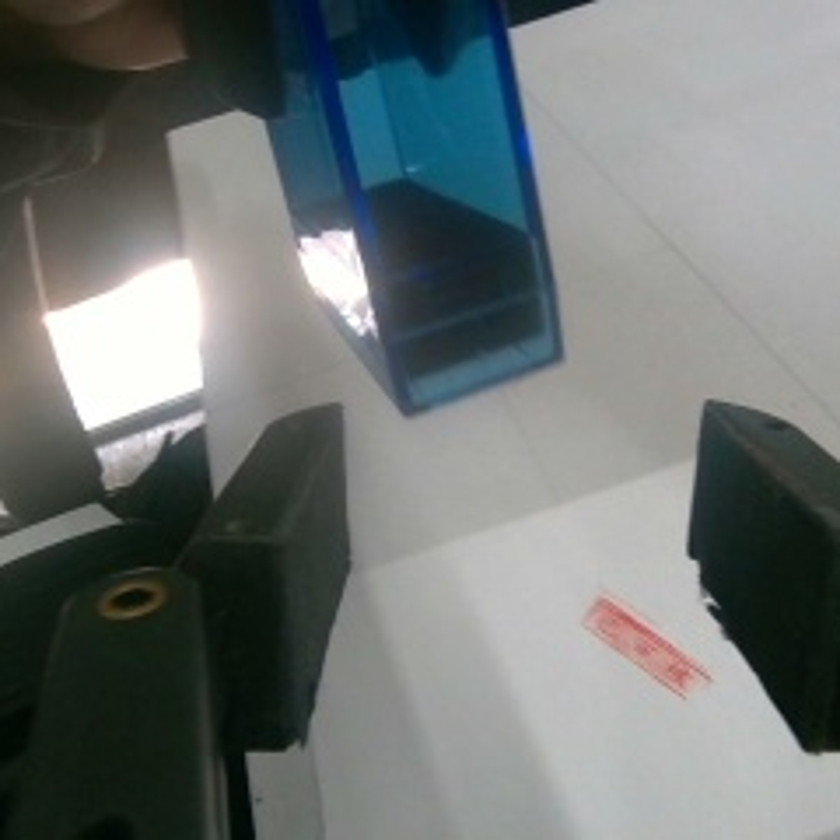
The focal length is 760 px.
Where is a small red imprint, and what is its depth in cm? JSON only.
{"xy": [649, 642], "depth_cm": 20.3}
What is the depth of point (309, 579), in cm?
8.1
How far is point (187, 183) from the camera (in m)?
0.41
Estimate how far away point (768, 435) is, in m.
0.09
